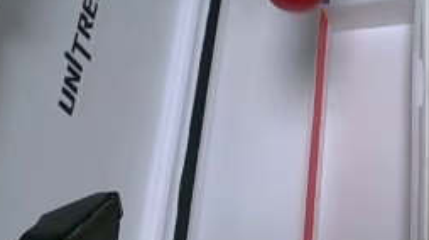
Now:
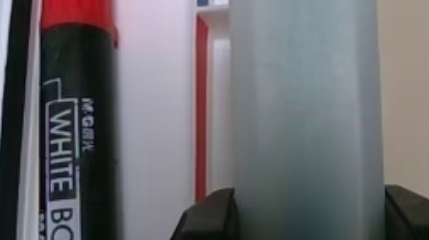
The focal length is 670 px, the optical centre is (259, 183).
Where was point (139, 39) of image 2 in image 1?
[283, 30]
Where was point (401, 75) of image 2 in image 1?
out of view
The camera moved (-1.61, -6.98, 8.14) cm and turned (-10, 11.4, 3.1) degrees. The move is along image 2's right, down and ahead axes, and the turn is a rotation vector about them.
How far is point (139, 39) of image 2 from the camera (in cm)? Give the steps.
Same point in image 1: (283, 30)
Lens distortion: small
With the camera's turn undone = (283, 30) rotated by (10, -11.4, -3.1) degrees = (134, -101)
Parallax in y = -101 − 39 = -140 px
Pixels from centre = -101 − 183 = -284 px
Depth = (focal length × move down − pixels from centre × move ahead) ÷ parallax = (670 × (-6.98) − (-284) × 8.14) ÷ (-140) = (-4676.6 − (-2311.76)) ÷ (-140) = -2364.84 ÷ (-140) = 16.9 cm
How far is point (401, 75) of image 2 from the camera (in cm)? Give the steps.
Same point in image 1: out of view, so can't triangulate
Depth ≈ 15.9 cm
